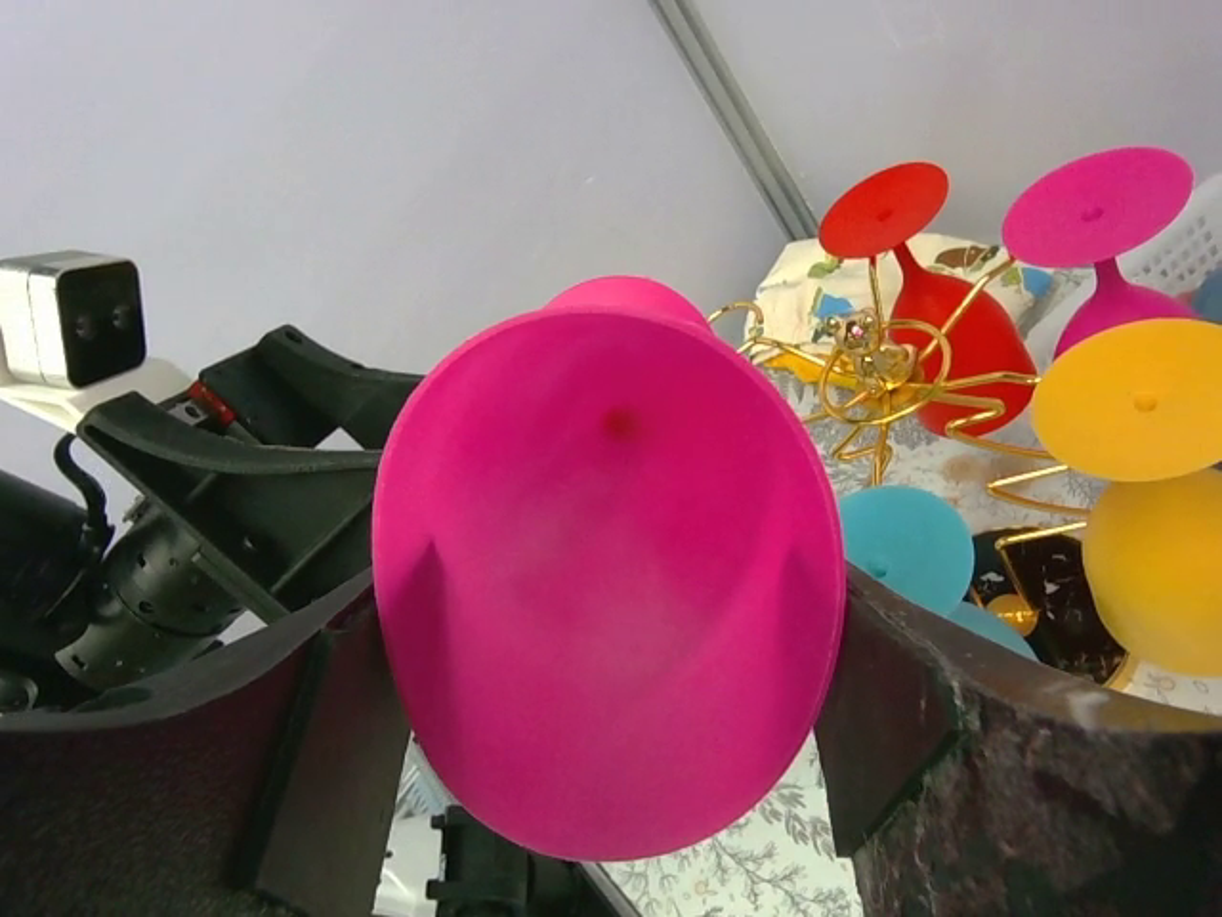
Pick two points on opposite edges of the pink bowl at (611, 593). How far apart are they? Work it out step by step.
Physical span ≈ 8.3 cm
Opposite edges: (487, 329), (728, 824)
Span in the image = √((728 - 487)² + (824 - 329)²) = 551 px
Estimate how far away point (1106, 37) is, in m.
0.551
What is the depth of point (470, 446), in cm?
12.9
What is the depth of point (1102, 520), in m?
0.341
